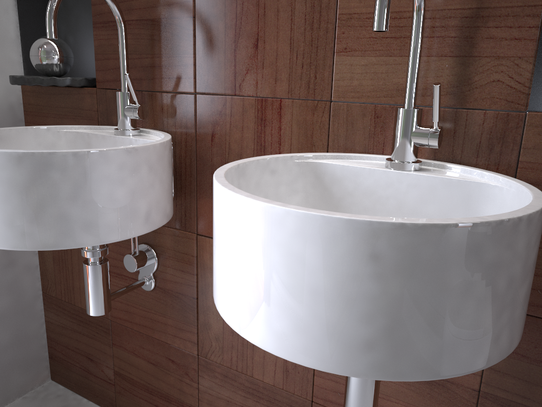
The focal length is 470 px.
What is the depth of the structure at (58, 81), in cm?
123.7
